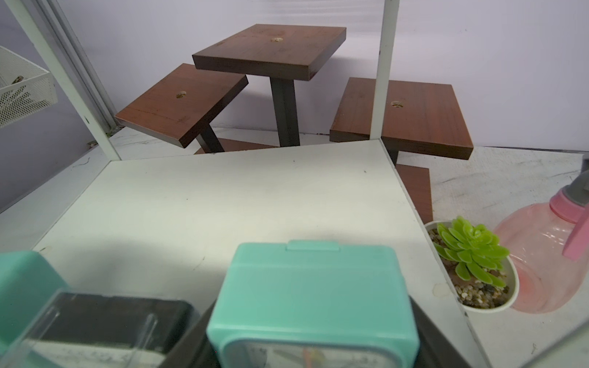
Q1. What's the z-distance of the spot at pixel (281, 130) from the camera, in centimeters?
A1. 38.9 cm, roughly.

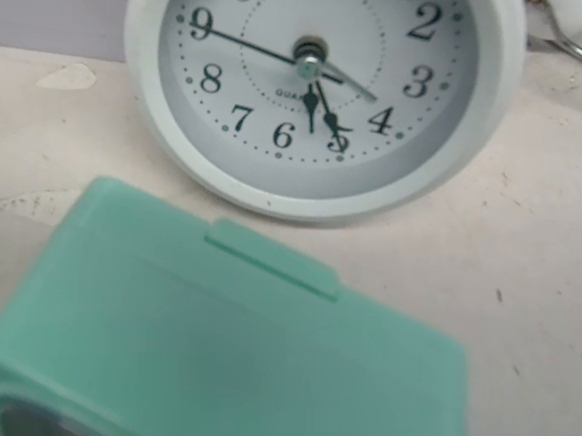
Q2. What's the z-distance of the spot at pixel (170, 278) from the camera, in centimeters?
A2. 7.4 cm, roughly.

